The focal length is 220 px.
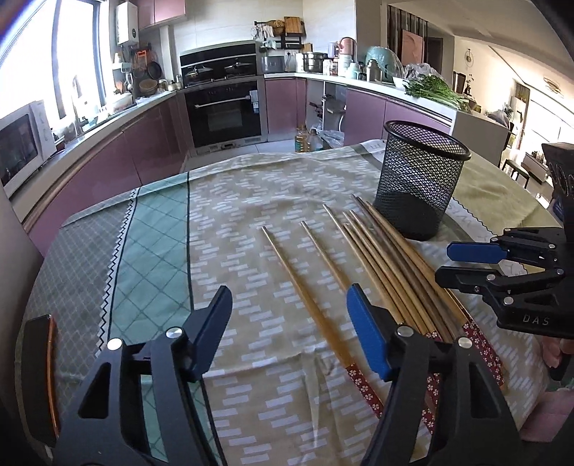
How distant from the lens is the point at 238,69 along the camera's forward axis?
1.799 m

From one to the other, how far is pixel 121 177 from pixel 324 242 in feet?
2.974

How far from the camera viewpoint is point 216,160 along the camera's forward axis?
205.7 cm

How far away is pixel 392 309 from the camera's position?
0.141 metres

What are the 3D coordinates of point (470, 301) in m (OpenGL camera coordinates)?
(0.158, -0.061, -0.137)

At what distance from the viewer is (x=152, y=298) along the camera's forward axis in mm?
152

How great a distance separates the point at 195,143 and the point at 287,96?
110.2 cm

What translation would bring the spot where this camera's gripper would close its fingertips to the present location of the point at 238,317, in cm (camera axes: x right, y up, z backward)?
(-3.6, -2.6, -1.5)

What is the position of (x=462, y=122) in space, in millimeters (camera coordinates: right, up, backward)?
(633, 399, -539)

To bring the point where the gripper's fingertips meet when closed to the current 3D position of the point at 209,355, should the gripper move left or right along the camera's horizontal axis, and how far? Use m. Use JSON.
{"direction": "left", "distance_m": 0.030}

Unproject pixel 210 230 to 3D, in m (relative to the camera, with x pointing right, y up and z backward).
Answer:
(-0.078, 0.001, -0.211)

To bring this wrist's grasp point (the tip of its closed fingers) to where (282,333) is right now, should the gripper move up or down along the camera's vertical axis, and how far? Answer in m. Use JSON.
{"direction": "down", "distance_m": 0.033}

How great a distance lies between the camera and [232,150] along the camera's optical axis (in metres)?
2.203

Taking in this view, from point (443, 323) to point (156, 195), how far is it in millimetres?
351

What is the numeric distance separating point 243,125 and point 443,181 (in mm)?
2347

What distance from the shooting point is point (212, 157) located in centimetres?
211.8

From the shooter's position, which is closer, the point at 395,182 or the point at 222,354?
the point at 222,354

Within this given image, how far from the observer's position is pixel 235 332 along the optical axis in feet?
0.445

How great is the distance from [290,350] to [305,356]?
11mm

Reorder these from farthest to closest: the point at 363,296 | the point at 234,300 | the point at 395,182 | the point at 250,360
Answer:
1. the point at 395,182
2. the point at 234,300
3. the point at 250,360
4. the point at 363,296

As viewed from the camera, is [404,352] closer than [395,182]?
Yes

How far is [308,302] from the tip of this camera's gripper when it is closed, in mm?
30

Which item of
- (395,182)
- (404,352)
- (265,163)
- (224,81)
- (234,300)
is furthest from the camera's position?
(224,81)

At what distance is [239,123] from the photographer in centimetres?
210.6

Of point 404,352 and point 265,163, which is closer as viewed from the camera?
point 404,352

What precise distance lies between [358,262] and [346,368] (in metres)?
0.089

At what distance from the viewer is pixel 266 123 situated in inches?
86.21
